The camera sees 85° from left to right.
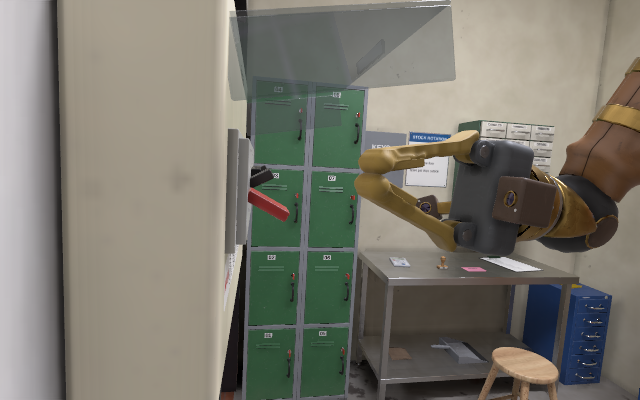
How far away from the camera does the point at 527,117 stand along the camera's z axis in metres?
2.54

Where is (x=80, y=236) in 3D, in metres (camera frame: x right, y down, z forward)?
(-0.113, 0.017, 0.166)

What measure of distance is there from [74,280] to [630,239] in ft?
10.14

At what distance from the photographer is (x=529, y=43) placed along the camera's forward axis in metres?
2.47

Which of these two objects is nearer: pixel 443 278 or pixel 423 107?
pixel 443 278

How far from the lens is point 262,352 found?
6.273ft

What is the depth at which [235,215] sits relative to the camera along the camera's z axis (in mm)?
202

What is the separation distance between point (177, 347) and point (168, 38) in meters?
0.15

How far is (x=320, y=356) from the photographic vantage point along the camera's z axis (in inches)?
77.68

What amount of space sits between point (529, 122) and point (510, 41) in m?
0.58

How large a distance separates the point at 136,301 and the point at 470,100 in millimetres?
2645

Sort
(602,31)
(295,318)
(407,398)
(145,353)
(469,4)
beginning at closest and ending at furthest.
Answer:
(145,353) < (295,318) < (407,398) < (469,4) < (602,31)

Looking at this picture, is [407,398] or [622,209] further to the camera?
[622,209]

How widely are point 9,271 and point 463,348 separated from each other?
2.66 metres

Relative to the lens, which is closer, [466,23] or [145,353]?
[145,353]

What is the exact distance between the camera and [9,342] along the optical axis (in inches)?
5.31

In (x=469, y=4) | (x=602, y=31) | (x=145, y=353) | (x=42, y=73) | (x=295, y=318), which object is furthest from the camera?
(x=602, y=31)

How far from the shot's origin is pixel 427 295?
2.56 metres

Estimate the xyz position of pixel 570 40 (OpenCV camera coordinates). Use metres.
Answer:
(1.797, -1.144, 2.524)

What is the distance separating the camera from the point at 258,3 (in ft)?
7.01

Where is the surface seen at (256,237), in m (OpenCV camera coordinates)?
(-0.331, 0.196, 1.835)

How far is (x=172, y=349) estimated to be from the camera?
0.590 feet

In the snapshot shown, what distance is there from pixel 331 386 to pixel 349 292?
1.833 feet
